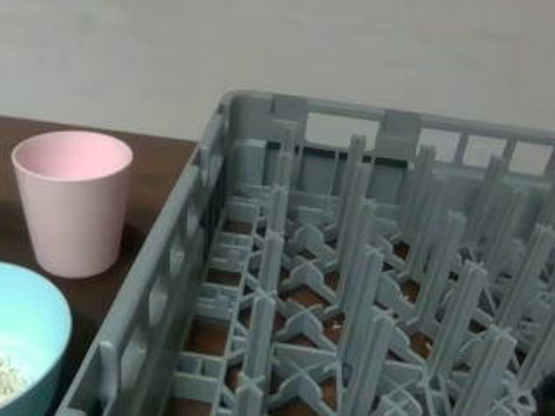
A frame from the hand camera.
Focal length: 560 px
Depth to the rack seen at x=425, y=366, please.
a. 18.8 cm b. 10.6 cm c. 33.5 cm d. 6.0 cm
c.
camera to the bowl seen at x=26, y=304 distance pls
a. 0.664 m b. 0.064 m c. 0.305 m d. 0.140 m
c.
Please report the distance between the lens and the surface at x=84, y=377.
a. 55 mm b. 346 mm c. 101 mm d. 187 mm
d.
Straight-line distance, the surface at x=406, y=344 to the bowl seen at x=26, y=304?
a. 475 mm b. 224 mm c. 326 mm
b.
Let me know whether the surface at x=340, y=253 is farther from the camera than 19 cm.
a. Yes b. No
a.
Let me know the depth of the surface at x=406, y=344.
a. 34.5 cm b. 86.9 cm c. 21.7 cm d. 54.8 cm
a.
